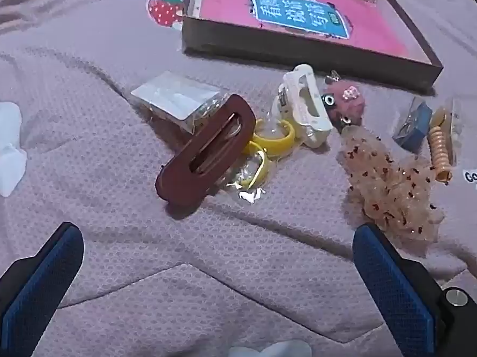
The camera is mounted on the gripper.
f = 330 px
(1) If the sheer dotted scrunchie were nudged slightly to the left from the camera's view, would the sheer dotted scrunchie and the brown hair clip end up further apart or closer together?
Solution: closer together
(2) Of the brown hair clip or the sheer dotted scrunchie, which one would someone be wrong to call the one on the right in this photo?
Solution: the brown hair clip
